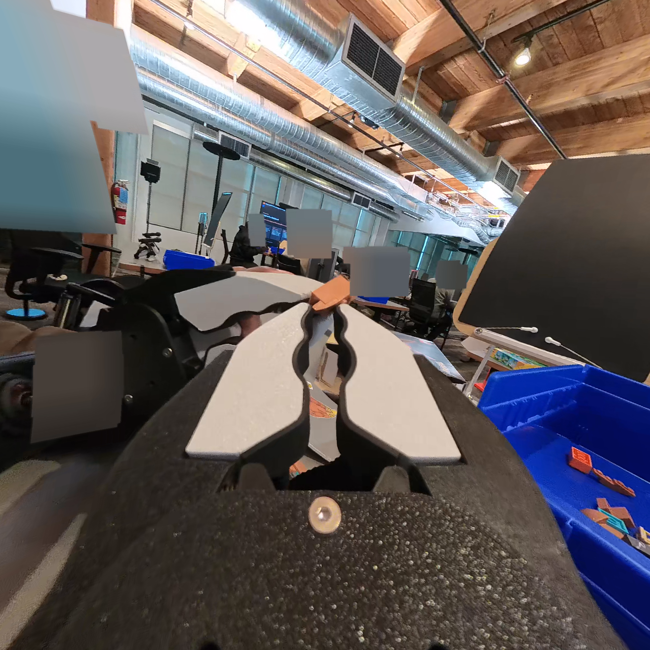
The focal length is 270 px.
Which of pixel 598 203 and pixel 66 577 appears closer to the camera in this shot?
pixel 66 577

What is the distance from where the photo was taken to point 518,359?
1.558 meters

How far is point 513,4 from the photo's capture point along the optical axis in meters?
1.994

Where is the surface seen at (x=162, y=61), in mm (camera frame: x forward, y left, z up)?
(3436, 2050, 3325)

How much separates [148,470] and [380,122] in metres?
3.797

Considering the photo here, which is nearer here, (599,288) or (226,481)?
(226,481)

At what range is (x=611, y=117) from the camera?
3.292m

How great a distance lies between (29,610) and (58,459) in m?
0.122

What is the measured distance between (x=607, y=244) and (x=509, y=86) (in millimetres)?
2997

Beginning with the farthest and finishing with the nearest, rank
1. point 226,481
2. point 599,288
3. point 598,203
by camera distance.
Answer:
point 598,203
point 599,288
point 226,481

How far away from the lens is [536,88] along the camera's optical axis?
292.3 centimetres

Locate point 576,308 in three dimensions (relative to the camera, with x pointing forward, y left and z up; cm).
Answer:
(47.2, -43.6, 2.8)

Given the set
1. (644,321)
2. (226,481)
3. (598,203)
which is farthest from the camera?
(598,203)

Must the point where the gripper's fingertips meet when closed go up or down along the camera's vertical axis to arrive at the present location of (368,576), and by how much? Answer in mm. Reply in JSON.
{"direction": "down", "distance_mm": 48}

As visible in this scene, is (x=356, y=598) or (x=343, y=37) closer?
(x=356, y=598)

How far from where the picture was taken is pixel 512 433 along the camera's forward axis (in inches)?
9.52

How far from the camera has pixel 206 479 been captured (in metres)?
0.059

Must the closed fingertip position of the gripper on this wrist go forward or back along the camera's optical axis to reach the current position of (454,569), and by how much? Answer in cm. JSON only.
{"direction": "back", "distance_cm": 10.0}

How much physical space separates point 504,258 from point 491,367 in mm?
1336

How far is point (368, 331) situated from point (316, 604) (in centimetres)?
7.9

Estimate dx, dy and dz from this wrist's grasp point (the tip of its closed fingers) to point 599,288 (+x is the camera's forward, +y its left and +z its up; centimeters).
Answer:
(31.6, -46.4, 5.4)

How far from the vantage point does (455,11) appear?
192.5 centimetres

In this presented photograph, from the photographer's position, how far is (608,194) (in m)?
0.515

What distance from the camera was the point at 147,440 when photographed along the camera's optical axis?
0.216 feet

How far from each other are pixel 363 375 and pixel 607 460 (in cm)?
43.8

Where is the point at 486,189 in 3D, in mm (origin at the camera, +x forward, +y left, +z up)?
(4086, -2417, 2037)

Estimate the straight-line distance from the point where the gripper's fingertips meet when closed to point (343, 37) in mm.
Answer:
3142
